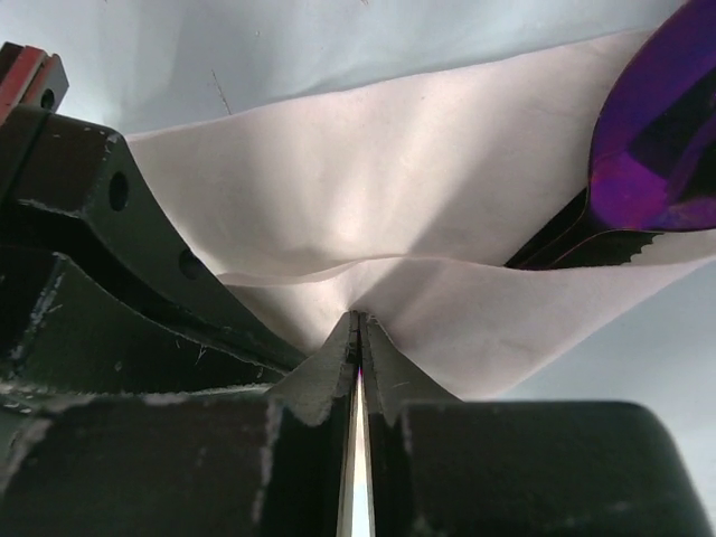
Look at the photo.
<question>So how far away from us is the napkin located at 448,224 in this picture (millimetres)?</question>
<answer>Estimated at 116 mm.</answer>
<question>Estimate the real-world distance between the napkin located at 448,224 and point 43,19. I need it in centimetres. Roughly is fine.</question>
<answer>Close to 16 cm.</answer>
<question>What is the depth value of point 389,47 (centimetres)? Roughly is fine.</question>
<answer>I'd estimate 11 cm.</answer>
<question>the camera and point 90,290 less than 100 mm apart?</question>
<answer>yes</answer>
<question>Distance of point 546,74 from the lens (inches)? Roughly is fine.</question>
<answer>4 in from the camera.</answer>
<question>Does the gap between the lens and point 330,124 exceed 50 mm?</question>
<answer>yes</answer>
